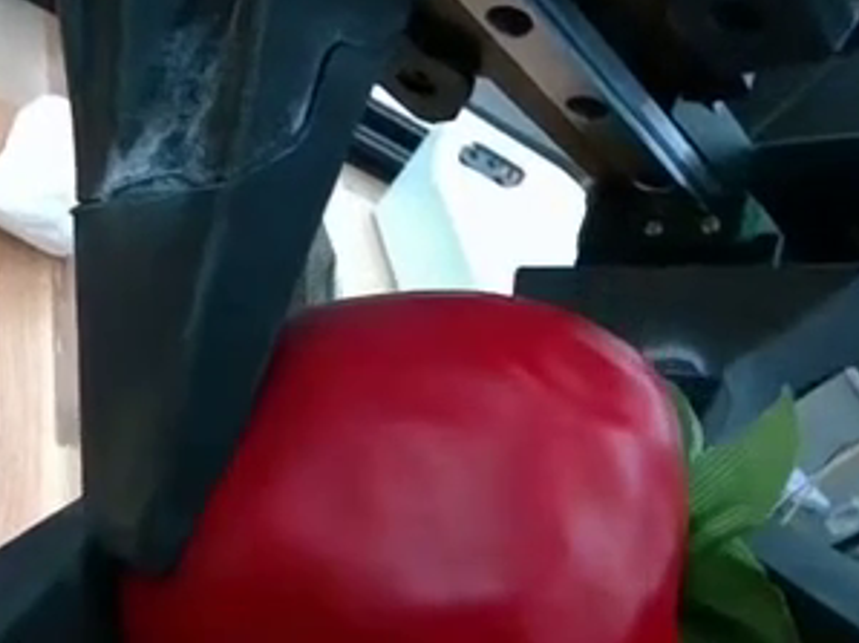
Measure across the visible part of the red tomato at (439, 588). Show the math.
Real size ≈ 5.0 cm
Edges: (125, 588), (678, 588)
Apparent size = 678 − 125 = 553 px
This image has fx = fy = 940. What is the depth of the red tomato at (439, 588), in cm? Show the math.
Distance = focal length × real size / apparent size = 940 × 5.0 / 553 = 8.5 cm
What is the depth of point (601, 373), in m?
0.086
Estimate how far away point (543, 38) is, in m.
0.121
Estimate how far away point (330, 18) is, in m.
0.081
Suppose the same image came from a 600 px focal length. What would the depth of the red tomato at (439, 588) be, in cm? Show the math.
Distance = focal length × real size / apparent size = 600 × 5.0 / 553 = 5.4 cm
